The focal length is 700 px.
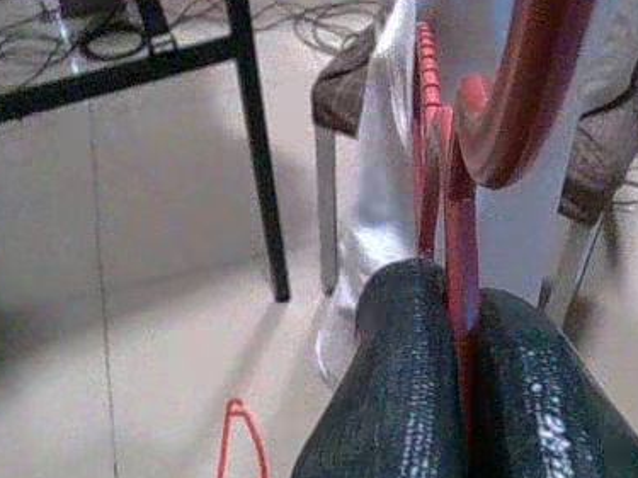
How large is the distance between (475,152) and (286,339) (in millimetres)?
1022

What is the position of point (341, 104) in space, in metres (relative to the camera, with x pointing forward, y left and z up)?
(0.871, -0.029, 0.168)

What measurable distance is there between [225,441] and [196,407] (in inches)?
2.74

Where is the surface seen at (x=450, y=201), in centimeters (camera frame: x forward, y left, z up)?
(9.0, -1.7, 0.5)

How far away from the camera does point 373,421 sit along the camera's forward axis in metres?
0.06

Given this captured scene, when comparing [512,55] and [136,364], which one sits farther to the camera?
[136,364]

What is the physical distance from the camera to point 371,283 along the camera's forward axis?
0.09m

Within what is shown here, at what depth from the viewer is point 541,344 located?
0.07 meters

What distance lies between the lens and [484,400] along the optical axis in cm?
7.0

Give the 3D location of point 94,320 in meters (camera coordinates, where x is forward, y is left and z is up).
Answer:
(1.112, 0.345, -0.127)

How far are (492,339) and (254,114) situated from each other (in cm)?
84.4

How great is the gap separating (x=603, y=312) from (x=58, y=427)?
85.5 cm

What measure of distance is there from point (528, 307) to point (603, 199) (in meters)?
0.77

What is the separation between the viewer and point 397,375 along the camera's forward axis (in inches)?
2.65

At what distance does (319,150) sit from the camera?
37.00 inches

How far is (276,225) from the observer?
3.331ft

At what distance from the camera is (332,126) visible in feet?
2.92

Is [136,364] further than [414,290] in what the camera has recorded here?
Yes

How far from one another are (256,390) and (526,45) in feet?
3.27

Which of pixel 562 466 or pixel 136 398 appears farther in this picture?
pixel 136 398

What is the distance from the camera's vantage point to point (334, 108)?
87.5cm

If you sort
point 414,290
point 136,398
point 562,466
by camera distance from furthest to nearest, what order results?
point 136,398, point 414,290, point 562,466

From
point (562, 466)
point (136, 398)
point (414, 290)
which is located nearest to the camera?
point (562, 466)
